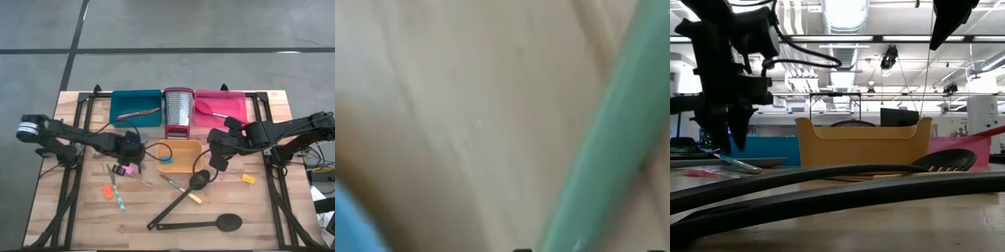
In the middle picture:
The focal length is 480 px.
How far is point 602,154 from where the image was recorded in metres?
0.12

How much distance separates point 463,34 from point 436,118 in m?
0.03

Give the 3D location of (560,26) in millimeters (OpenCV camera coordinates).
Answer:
(15, -26, 129)

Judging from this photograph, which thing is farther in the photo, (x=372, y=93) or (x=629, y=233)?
(x=372, y=93)

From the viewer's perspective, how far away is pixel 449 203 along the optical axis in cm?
14.9

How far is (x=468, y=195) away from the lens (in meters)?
0.15

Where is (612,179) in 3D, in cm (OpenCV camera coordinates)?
(2.9, 1.4, 12.2)

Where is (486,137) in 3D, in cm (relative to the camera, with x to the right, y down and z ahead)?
(-0.4, 0.4, 14.1)

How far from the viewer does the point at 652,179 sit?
12.6 cm

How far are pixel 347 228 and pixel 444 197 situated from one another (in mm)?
30

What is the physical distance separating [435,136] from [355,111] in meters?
0.03

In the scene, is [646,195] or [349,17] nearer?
[646,195]

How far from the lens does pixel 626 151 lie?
0.12m

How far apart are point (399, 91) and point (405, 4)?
0.080 feet

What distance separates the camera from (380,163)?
0.15m

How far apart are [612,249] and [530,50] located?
60mm

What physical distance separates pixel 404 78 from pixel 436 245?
0.05 metres

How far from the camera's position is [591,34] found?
127mm

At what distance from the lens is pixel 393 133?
15.2 centimetres

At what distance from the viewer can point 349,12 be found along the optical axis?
15.0cm

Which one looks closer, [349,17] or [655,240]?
[655,240]
